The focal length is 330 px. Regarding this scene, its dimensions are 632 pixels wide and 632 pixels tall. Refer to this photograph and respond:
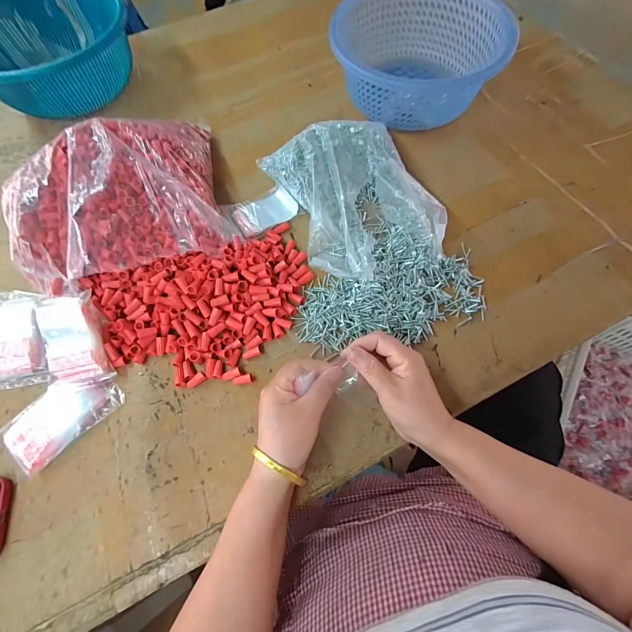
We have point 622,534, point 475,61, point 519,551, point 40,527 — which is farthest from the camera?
point 475,61

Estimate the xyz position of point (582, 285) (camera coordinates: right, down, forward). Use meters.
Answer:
(0.346, -0.039, 0.434)

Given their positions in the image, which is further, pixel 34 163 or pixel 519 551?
pixel 34 163

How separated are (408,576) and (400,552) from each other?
0.021 m

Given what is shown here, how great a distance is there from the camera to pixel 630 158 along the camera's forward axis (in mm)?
518

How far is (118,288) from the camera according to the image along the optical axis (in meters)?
0.427

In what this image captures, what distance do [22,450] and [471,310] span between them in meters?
0.539

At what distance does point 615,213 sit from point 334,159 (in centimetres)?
41.3

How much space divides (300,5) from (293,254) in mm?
592

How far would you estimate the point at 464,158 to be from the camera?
1.730 feet

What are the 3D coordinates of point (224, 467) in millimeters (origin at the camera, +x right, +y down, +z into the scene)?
(-99, 165, 363)

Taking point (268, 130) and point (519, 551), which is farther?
point (268, 130)

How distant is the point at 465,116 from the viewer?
577mm

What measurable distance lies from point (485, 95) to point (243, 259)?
1.725ft

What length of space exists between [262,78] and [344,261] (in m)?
0.443

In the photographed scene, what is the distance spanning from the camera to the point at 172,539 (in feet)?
1.098

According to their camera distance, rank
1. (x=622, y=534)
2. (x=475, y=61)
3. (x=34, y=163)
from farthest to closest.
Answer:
(x=475, y=61) > (x=34, y=163) > (x=622, y=534)

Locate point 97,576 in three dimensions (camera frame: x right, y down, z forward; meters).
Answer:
(-0.213, 0.254, 0.327)

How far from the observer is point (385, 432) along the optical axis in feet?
1.217

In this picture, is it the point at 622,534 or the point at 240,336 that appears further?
the point at 240,336

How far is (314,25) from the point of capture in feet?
2.178

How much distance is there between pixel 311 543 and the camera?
354 mm

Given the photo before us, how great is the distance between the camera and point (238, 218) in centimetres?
47.8
